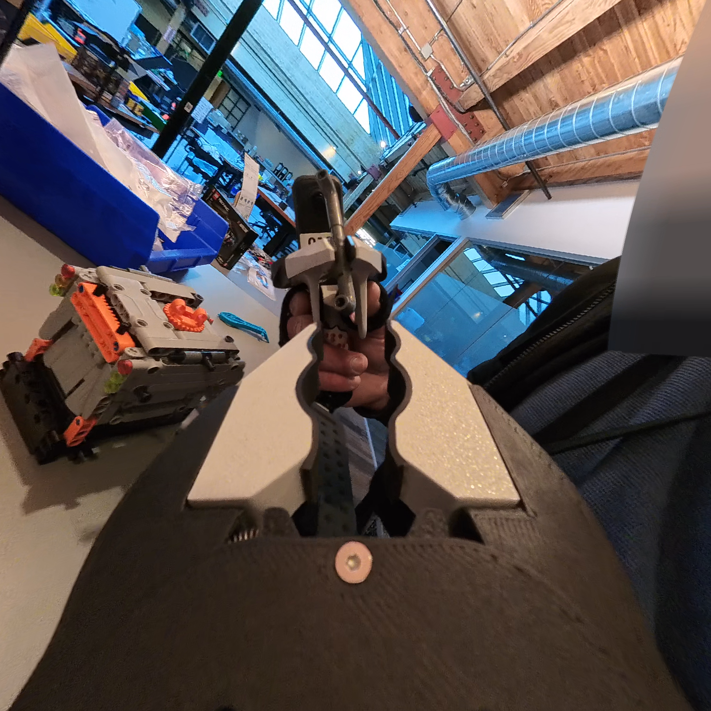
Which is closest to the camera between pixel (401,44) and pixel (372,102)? Pixel (401,44)
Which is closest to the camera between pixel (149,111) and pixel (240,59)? Pixel (149,111)
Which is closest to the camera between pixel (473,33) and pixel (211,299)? Pixel (211,299)
